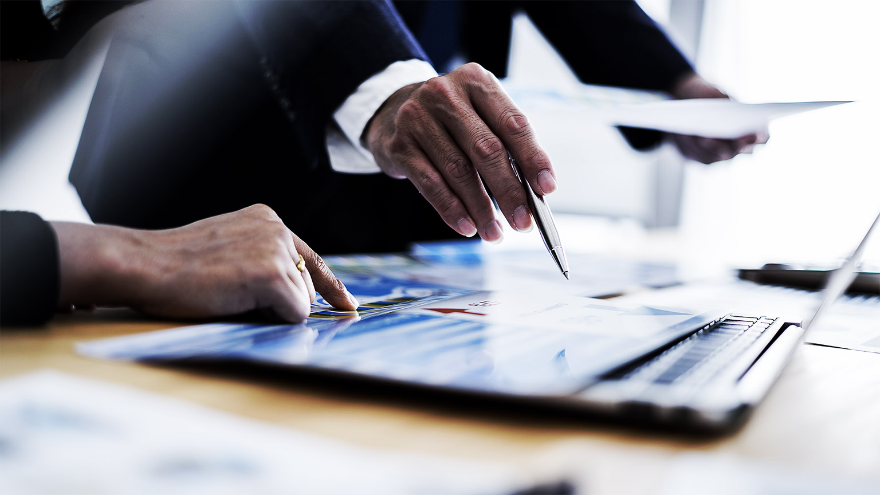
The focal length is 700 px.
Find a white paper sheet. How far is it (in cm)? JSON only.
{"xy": [707, 116], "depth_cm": 70.5}
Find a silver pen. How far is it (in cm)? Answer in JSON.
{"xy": [543, 220], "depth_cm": 55.4}
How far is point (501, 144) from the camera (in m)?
0.573
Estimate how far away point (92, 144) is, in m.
0.765
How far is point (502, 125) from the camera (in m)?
0.569
